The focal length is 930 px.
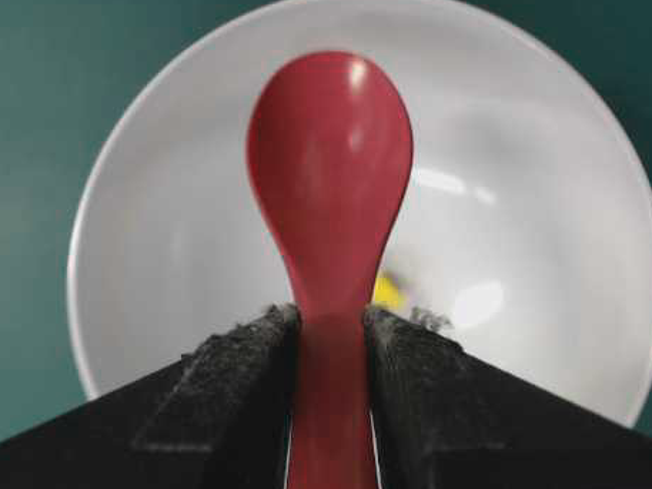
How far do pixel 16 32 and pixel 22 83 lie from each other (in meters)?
0.018

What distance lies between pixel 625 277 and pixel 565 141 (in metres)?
0.039

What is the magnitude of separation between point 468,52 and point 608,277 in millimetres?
70

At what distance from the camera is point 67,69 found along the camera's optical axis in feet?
1.040

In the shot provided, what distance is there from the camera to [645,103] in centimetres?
29.3

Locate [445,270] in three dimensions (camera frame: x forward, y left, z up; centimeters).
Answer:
(28.6, -3.7, -0.8)

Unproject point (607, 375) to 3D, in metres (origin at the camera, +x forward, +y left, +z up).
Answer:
(0.239, -0.073, -0.034)

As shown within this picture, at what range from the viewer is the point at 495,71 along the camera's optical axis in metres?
0.249

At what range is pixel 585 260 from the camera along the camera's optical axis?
25.5 cm

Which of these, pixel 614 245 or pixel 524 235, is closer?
pixel 614 245

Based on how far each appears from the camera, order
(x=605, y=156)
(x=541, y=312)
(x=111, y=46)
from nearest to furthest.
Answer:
(x=605, y=156) → (x=541, y=312) → (x=111, y=46)

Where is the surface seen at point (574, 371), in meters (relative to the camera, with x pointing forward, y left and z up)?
(0.250, -0.068, -0.035)

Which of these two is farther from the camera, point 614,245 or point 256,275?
point 256,275

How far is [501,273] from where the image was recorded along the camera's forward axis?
0.279 metres

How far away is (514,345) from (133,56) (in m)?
0.157

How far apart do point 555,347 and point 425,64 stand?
0.286 feet

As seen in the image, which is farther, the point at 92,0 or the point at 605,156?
the point at 92,0

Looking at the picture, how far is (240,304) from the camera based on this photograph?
0.280 meters

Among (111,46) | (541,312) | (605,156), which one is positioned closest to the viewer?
(605,156)

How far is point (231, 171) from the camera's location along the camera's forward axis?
0.275 metres

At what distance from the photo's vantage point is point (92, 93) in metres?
0.315

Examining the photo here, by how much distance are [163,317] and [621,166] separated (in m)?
0.130

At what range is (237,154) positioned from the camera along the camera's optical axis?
0.896 ft
